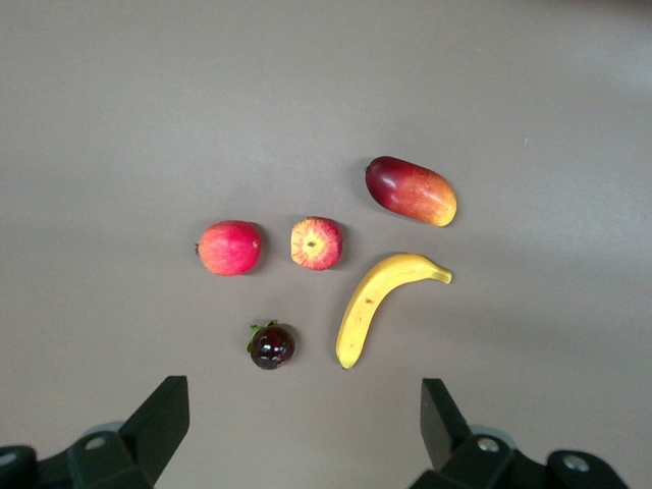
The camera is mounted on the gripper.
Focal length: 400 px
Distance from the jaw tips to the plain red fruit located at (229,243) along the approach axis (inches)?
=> 13.2 inches
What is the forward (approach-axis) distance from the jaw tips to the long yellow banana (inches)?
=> 13.5 inches
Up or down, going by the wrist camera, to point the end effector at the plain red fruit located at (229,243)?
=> up
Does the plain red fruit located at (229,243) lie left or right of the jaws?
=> left
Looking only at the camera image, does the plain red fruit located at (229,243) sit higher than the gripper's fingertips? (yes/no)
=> yes
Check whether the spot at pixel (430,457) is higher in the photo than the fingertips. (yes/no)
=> no
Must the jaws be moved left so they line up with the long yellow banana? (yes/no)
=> no
